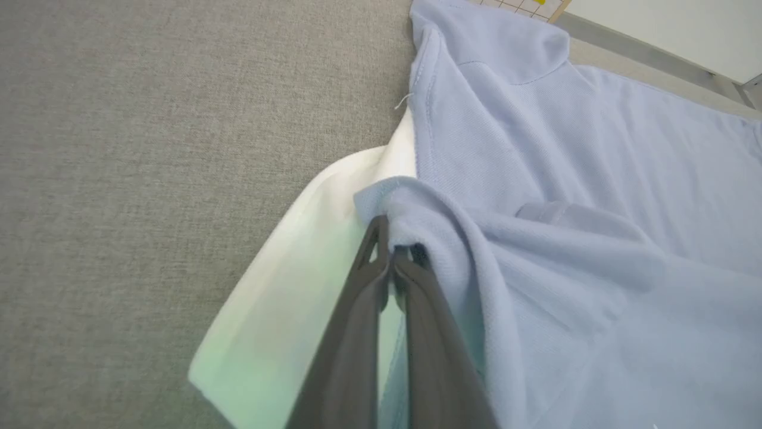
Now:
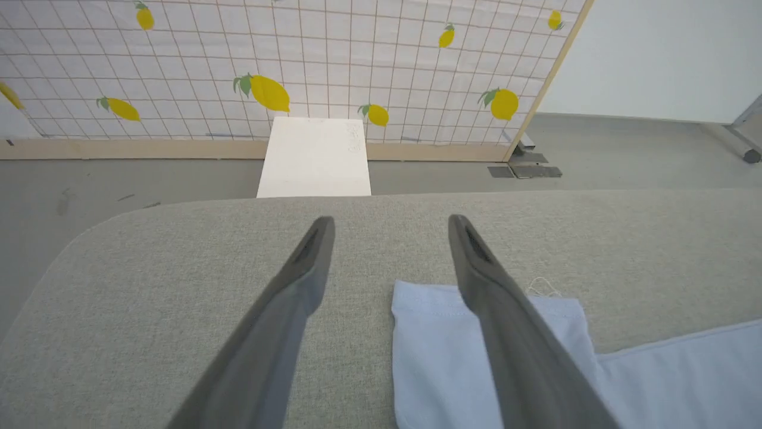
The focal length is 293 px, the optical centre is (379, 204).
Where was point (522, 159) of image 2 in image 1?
hidden
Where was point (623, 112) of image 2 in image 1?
[648, 41]
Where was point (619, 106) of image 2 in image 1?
[647, 32]
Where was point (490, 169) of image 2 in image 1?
hidden
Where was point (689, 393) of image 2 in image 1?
[674, 213]
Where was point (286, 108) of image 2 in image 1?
out of view
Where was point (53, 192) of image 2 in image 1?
out of view
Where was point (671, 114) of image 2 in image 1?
[689, 58]
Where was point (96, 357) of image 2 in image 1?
[90, 30]
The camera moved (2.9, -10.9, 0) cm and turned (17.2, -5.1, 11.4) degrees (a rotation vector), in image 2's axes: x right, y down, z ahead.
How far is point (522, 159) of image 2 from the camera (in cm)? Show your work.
In image 1: hidden, so can't triangulate
Depth by eye ≈ 88.2 cm
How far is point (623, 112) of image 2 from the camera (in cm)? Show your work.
In image 1: (648, 41)
Lens distortion: too large to triangulate
Depth by eye ≈ 99.9 cm
